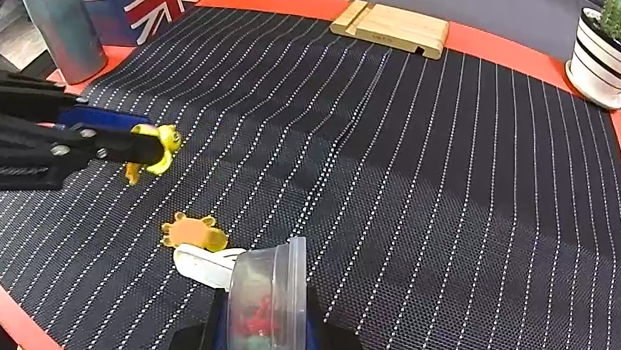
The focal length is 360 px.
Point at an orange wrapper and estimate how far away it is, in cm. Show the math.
Location: (194, 232)
Edges: (161, 229), (223, 233)
Apparent span = sqrt((223 - 161)^2 + (233 - 229)^2) = 62 px
Physical span ≈ 4.2 cm
Distance from the camera = focal length * physical span / apparent span = 360 * 4.2 / 62 = 24.4 cm
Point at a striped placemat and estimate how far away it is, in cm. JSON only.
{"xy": [409, 182], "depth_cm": 24.4}
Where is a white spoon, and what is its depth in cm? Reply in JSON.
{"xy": [203, 264], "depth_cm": 21.6}
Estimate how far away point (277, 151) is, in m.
0.274
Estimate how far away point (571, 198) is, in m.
0.215
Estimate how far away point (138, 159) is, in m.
0.192
